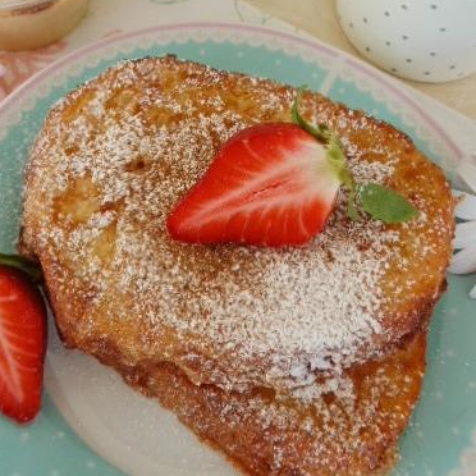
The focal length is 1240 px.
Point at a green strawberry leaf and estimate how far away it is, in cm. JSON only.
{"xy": [384, 204], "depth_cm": 36.3}
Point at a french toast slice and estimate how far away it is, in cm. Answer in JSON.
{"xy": [220, 287], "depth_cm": 36.0}
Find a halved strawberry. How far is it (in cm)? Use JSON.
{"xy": [278, 188], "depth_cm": 35.6}
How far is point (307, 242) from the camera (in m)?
0.366
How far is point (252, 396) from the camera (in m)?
0.364
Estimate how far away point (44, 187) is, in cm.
38.2
